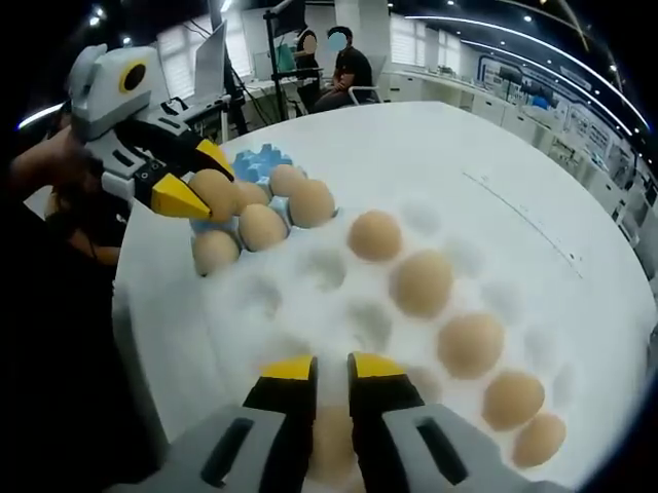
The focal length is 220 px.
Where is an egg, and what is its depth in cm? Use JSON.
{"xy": [375, 236], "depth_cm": 15.4}
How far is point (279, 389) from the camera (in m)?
0.068
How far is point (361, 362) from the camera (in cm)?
9.7
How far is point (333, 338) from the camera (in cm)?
12.5
